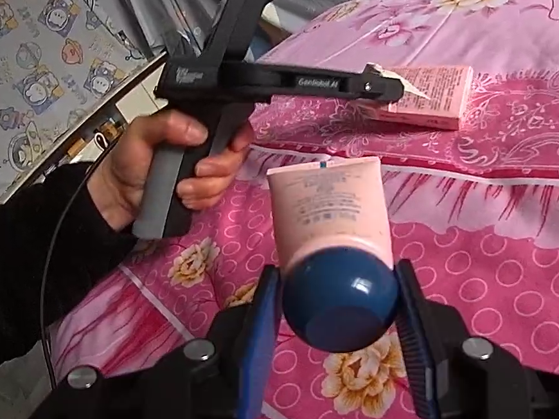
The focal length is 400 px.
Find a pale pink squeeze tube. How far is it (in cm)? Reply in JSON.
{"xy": [322, 202], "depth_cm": 12.3}
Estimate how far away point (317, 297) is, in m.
0.10
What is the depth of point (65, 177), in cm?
27.2
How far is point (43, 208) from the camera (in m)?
0.26
